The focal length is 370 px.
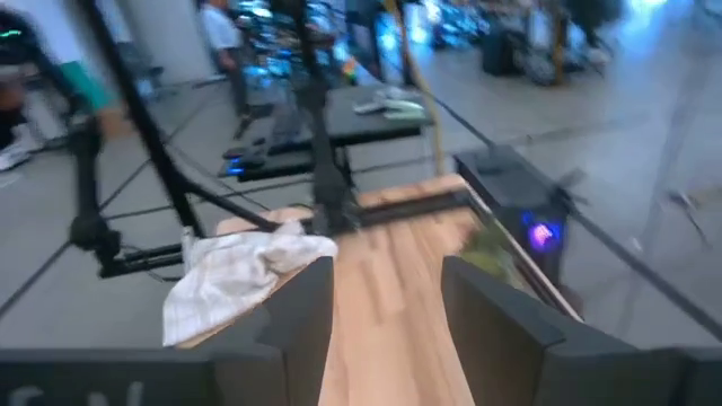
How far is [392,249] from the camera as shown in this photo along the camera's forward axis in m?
0.89

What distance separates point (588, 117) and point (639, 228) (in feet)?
5.90

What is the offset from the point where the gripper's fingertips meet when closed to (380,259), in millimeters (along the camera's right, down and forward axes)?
(44, 111, 755)

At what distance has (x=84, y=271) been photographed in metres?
2.49

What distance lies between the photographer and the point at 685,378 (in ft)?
0.12

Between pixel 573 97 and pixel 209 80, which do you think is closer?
pixel 573 97

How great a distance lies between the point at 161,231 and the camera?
2.72m

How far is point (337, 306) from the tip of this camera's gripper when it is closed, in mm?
682

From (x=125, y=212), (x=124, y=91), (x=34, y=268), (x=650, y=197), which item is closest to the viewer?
(x=124, y=91)

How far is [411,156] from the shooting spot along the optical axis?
334.9 cm

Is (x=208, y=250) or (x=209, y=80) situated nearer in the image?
(x=208, y=250)

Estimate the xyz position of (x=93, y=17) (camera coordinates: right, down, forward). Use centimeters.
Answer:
(-47.3, -33.5, 64.6)

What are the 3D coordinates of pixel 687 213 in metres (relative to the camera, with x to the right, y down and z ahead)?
(1.931, 0.051, 2.115)

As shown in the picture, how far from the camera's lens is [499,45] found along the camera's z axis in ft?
16.33

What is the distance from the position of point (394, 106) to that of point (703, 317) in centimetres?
160.5

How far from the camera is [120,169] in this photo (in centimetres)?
389.1

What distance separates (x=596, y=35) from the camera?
456.0 cm

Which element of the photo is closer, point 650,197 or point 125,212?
point 650,197

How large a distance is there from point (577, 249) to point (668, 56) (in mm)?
4312

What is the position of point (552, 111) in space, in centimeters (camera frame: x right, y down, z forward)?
(200.7, -97.0, 374.5)

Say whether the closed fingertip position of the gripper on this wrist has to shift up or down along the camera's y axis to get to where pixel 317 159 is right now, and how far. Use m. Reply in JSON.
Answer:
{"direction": "up", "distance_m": 0.134}

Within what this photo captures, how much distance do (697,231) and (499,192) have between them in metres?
1.50

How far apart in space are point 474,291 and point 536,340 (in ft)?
0.07

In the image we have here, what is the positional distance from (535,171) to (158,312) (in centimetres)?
207.6

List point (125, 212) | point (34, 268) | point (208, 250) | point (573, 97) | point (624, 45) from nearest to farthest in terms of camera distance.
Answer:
point (208, 250), point (34, 268), point (125, 212), point (573, 97), point (624, 45)

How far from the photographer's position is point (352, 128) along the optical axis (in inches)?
48.96

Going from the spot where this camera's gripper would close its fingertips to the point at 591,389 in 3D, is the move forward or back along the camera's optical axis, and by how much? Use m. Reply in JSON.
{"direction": "back", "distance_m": 0.060}
